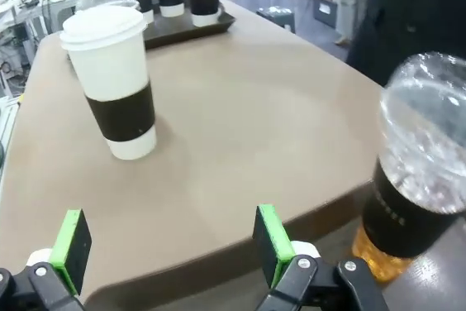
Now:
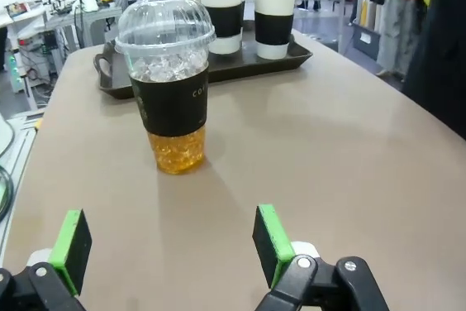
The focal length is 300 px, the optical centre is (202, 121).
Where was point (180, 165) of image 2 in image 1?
hidden
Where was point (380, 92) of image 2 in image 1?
[292, 43]
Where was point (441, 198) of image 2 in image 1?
[325, 110]
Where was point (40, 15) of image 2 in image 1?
[9, 10]
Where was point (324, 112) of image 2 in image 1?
[238, 59]
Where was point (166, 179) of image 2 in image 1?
hidden
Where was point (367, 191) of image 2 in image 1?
[259, 107]
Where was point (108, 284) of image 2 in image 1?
[76, 172]
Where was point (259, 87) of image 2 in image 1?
[191, 47]
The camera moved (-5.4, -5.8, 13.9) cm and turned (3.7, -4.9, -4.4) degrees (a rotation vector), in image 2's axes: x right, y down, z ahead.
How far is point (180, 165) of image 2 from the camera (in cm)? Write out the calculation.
Same point in image 1: hidden, so can't triangulate
Depth ≈ 31.3 cm
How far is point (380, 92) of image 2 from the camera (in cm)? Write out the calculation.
Same point in image 1: (292, 43)
Lens distortion: too large to triangulate
Depth ≈ 44.5 cm
